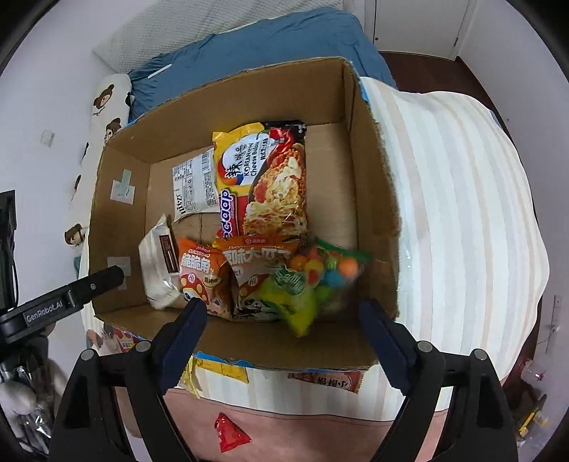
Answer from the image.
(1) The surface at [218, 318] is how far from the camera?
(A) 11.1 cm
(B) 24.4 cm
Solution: B
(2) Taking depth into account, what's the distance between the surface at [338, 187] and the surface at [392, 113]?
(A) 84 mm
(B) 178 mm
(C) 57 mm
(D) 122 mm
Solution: D
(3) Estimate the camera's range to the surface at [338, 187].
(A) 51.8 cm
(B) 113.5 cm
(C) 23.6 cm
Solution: C
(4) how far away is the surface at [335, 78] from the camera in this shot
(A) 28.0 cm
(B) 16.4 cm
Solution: B
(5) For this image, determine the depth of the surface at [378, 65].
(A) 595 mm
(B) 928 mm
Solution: A
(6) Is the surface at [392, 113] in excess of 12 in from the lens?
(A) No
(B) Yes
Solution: A
